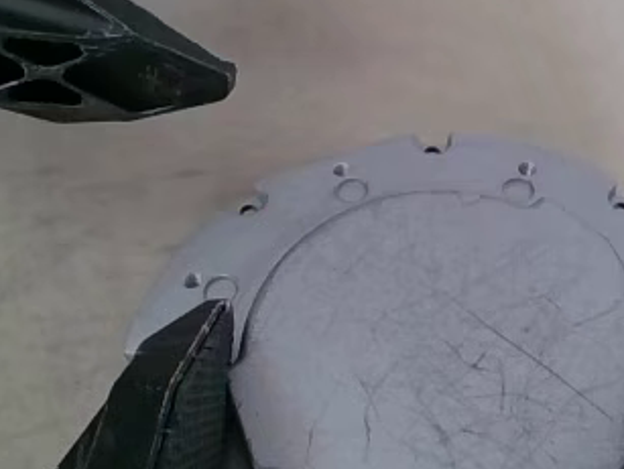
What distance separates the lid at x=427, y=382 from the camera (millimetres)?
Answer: ~98 millimetres.
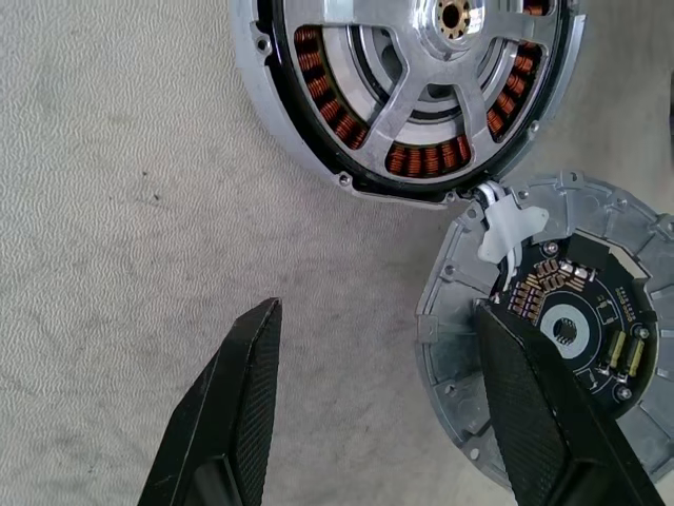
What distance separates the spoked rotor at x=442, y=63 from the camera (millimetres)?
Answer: ~110 millimetres.
